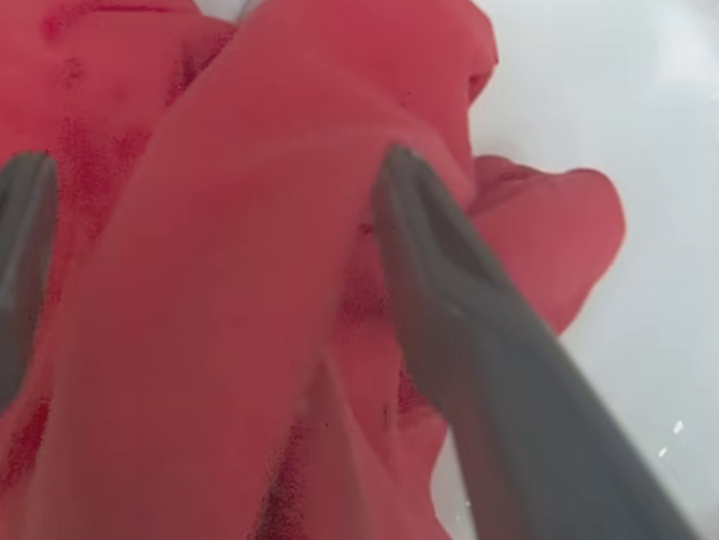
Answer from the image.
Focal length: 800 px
* **true distance point (664, 219) to point (620, 359):** 4.3cm
* **true distance point (48, 2) to point (180, 67):** 2.9cm
* **true distance point (67, 69) to point (543, 22):** 14.0cm
* **depth to point (620, 359):** 25.7cm
* **point (626, 23) distance to camera:** 23.3cm
* **closer to camera (point (664, 219) vs point (67, 69)):** point (67, 69)
